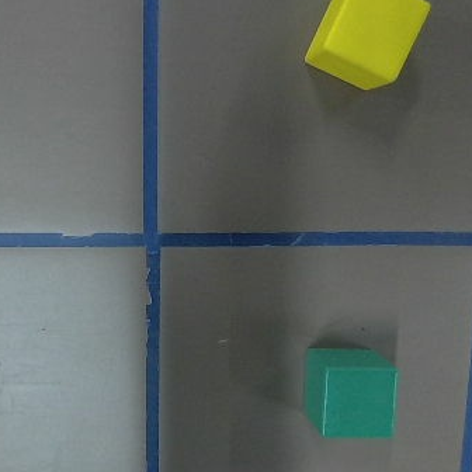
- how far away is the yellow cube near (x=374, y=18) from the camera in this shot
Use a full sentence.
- In camera coordinates, the yellow cube near (x=374, y=18) has a depth of 38.4cm.
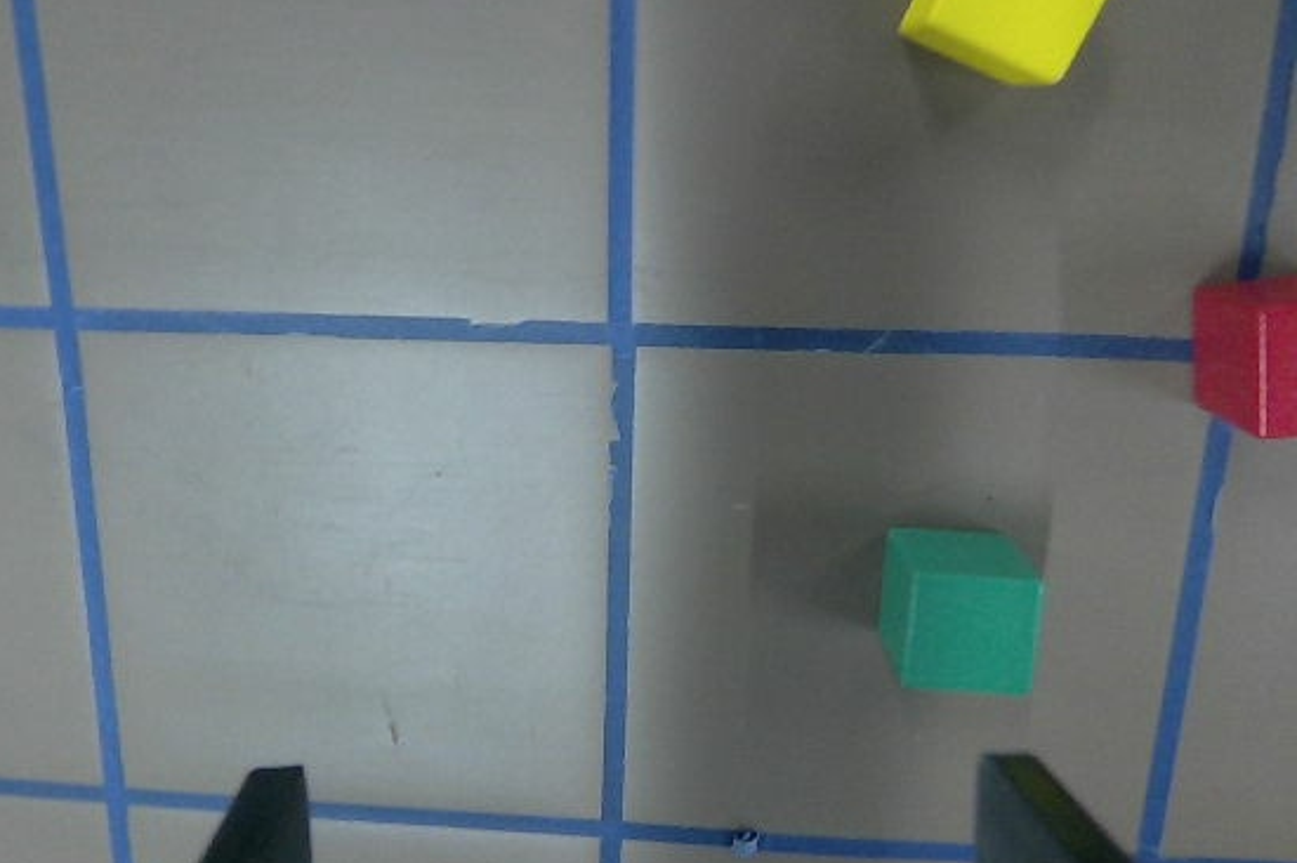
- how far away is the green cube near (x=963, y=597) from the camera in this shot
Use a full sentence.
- In camera coordinates, the green cube near (x=963, y=597) has a depth of 41.2cm.
